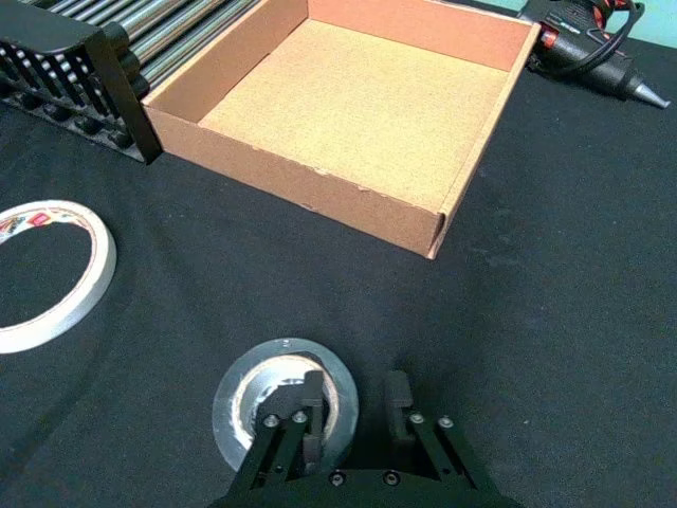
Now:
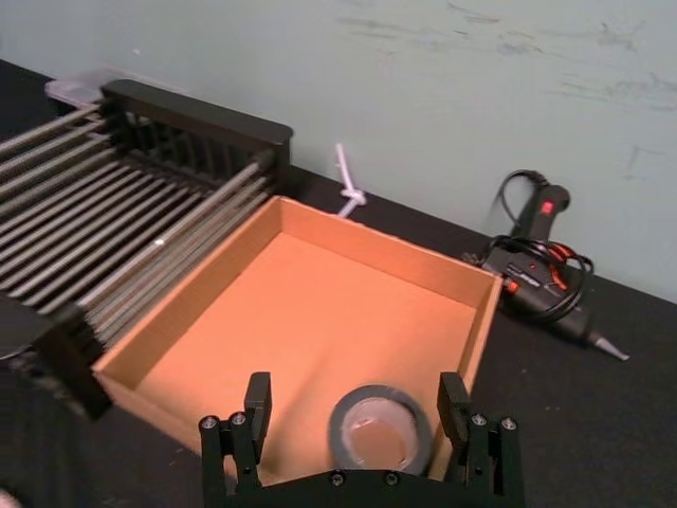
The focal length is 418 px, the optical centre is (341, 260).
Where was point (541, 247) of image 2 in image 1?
out of view
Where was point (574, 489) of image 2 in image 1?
[599, 202]
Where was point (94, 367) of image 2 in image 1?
[144, 102]
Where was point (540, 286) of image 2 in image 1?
[580, 33]
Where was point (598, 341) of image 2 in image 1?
[637, 88]
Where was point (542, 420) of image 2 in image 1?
[571, 155]
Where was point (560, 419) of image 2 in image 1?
[590, 154]
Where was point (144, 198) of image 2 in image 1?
out of view
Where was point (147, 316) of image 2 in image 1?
[186, 65]
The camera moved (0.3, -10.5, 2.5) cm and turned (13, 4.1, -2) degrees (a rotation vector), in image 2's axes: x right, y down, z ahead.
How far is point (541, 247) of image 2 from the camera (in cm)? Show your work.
Match in image 1: out of view, so can't triangulate
Depth by eye ≈ 32.3 cm
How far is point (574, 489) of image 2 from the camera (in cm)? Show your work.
Match in image 1: (599, 202)
Lens distortion: small
With the camera's turn undone = (599, 202) rotated by (-13, -4.1, 2) degrees = (559, 306)
Shift in y = 306 − 489 = -183 px
Pixels from centre = 306 − 260 = 46 px
Depth = (focal length × move down − pixels from centre × move ahead) / shift = (418 × (-10.5) − 46 × 2.5) / (-183) = (-4389 − 115) / (-183) = -4504 / (-183) = 24.6 cm
